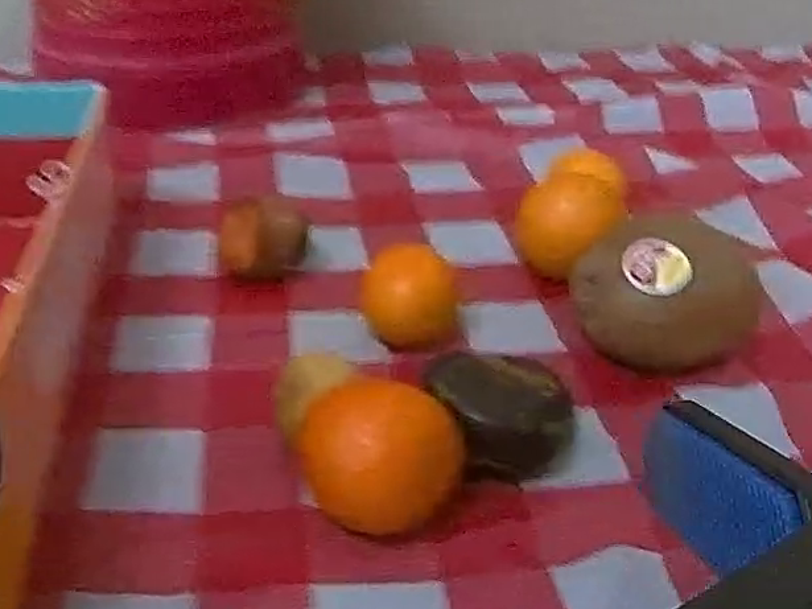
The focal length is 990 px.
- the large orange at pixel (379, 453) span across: 1.4in.
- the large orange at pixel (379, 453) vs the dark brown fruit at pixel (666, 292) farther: The dark brown fruit.
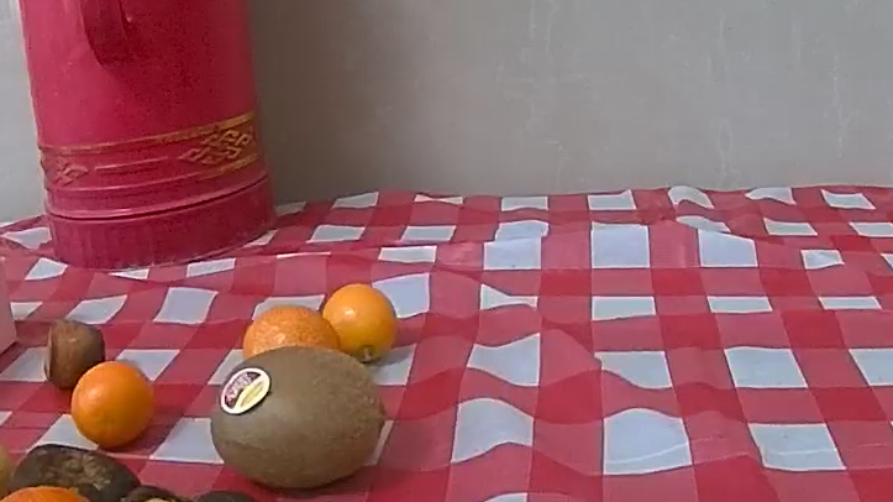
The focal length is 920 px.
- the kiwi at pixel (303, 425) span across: 2.0in.
